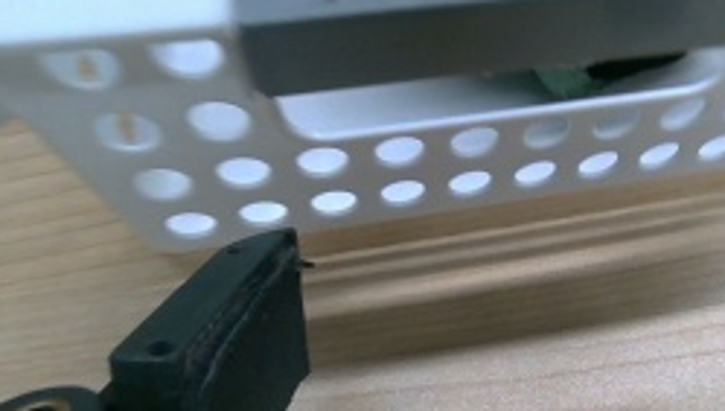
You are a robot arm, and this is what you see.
Looking through the camera, the white perforated plastic basket located at <429, 155> is about 0.121 m away.
Looking through the camera, point <391, 231> is about 0.147 m away.
Looking through the camera, point <152, 228> is about 0.134 m away.
Looking through the camera, point <280, 199> is about 0.128 m away.
Looking through the camera, point <339, 56> is about 0.081 m away.
Looking through the camera, point <691, 330> is about 0.125 m away.
